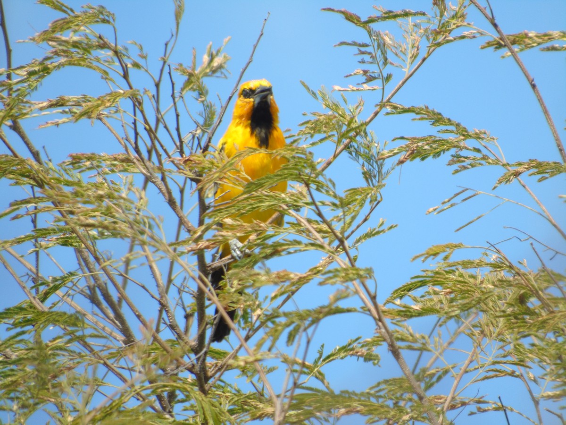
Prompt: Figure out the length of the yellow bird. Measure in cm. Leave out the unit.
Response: 23.1

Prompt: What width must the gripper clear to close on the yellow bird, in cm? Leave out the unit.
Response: 5.5

